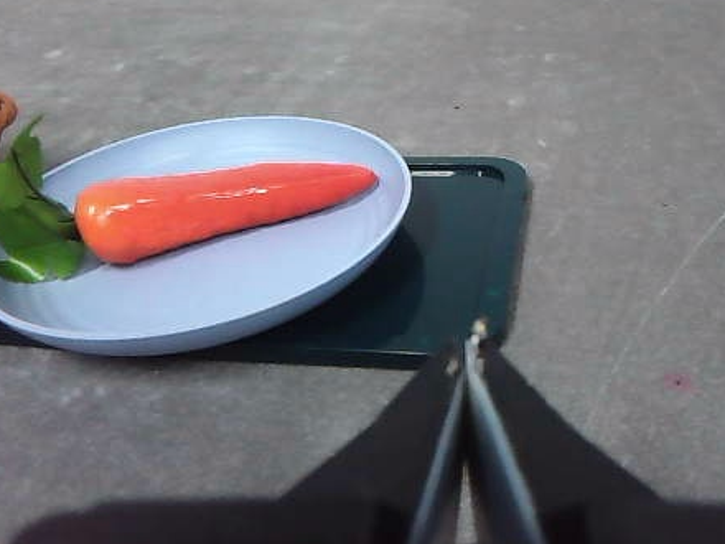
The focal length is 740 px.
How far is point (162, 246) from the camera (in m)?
0.35
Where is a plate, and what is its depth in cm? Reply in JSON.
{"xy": [216, 290], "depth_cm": 33.5}
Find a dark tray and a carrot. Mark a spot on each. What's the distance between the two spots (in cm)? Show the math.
Dark tray: at (447, 269), depth ≈ 34.8 cm
Carrot: at (132, 220), depth ≈ 33.6 cm
Gap across the image ≈ 14.3 cm
Depth gap = 34.8 - 33.6 = 1.2 cm
Distance = √(gap across the image² + depth gap²) = √(14.3² + 1.2²) = 14.4 cm
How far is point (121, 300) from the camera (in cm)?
33.2
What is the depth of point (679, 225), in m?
0.38
